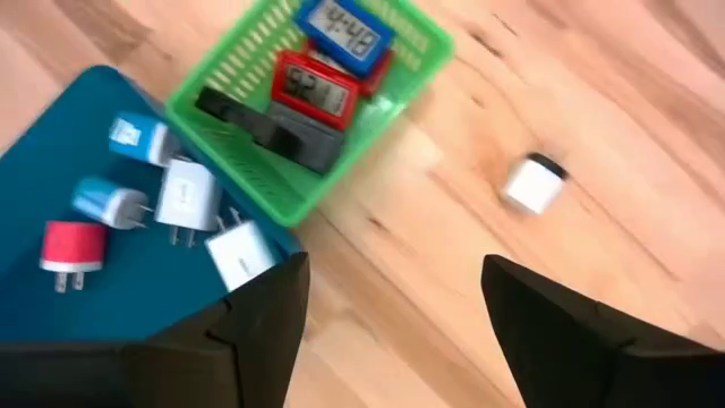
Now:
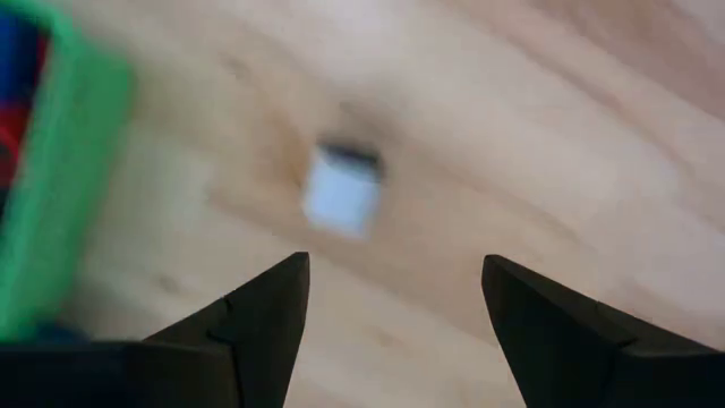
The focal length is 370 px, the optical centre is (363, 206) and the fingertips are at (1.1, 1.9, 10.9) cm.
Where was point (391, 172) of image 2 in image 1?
[567, 186]
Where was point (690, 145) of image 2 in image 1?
out of view
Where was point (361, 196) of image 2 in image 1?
[550, 194]
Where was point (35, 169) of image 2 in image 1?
[385, 118]
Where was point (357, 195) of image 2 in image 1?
[549, 191]
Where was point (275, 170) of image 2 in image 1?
[482, 169]
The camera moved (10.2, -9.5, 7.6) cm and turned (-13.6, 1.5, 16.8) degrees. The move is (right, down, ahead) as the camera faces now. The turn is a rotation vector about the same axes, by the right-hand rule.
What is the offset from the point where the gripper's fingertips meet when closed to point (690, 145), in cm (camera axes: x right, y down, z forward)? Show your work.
In image 1: out of view, so can't triangulate
Estimated depth ≈ 17.8 cm
Right of the camera ≈ 15.9 cm
Down from the camera ≈ -3.0 cm
From the fingertips = (right, down, depth) - fingertips = (15.9, -3.0, 17.8) - (1.1, 1.9, 10.9) = (14.8, -4.9, 6.9) cm
Would closing now pinch that exact spot? no
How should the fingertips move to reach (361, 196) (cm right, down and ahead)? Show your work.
In image 1: (550, 194)
Lens distortion: small
Corrected for the turn = (550, 194) rotated by (13.6, -1.5, -16.8) degrees = (523, 50)
Disparity in x = 523 - 361 = 162 px
Pixels from centre = 523 - 363 = 160 px
Depth = (focal length × move right - pixels from centre × move ahead) / disparity = (370 × 10.2 - 160 × 7.6) / 162 = (3774 - 1216) / 162 = 2558 / 162 = 15.8 cm
Right of the camera = (x - centre x) × depth / focal length = (361 - 363) × 15.8 / 370 = -0.1 cm
Down from the camera = (y - centre y) × depth / focal length = (196 - 206) × 15.8 / 370 = -0.4 cm
From the fingertips = (right, down, depth) - fingertips = (-0.1, -0.4, 15.8) - (1.1, 1.9, 10.9) = (-1.2, -2.3, 4.9) cm
Would closing now pinch that exact spot? no
